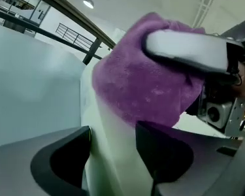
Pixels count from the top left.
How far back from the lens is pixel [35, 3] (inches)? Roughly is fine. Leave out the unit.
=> 110
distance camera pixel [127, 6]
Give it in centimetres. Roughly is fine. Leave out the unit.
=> 291
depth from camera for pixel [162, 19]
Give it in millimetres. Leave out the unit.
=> 78
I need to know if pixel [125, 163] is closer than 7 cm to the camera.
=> No.
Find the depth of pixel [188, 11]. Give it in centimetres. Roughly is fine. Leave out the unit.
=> 201
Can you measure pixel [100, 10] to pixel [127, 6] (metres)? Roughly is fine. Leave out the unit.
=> 1.44
